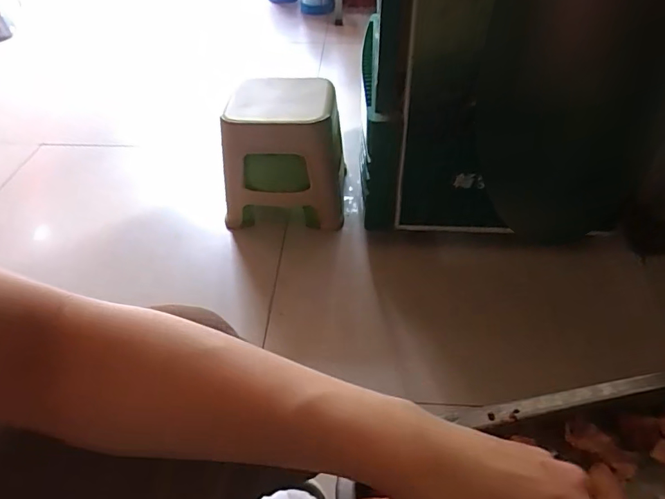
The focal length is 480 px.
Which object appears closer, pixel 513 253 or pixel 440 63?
pixel 440 63

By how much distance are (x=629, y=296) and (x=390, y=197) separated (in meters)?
0.562

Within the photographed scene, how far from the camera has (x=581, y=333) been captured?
3.648 feet

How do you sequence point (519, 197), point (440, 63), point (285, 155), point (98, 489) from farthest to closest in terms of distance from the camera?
point (285, 155)
point (519, 197)
point (440, 63)
point (98, 489)

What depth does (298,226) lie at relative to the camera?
114.9cm

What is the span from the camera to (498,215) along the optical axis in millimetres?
995

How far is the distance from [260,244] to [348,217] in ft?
0.778

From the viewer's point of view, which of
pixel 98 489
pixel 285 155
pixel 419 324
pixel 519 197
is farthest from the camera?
pixel 419 324

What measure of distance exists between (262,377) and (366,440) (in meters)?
0.061

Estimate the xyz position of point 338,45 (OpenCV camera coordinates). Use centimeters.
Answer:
(2.6, -86.7, 203.6)

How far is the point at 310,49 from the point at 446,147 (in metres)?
1.507

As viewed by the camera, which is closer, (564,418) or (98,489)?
(564,418)

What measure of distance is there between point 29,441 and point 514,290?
3.249ft

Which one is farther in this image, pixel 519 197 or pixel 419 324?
pixel 419 324

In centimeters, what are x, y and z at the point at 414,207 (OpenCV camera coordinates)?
(17.4, -9.0, 101.9)

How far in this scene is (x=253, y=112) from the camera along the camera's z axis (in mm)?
1079

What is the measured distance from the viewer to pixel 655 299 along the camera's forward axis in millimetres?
1027

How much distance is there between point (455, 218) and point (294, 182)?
36.3 centimetres

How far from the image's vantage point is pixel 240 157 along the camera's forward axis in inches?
41.85

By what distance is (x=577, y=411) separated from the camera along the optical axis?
1.110 ft

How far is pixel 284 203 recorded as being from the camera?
1122 millimetres

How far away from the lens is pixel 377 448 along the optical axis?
0.229 m

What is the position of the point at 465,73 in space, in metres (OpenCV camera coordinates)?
(0.226, -0.298, 0.813)
